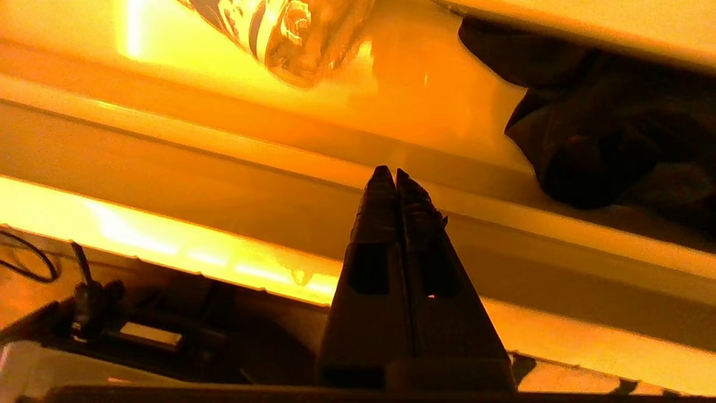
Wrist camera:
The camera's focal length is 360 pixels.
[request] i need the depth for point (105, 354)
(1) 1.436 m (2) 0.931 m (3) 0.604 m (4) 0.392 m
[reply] 4
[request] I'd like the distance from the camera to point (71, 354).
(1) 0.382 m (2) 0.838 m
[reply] 1
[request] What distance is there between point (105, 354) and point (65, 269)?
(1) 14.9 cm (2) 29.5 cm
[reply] 2
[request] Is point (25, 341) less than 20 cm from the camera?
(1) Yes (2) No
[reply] 2
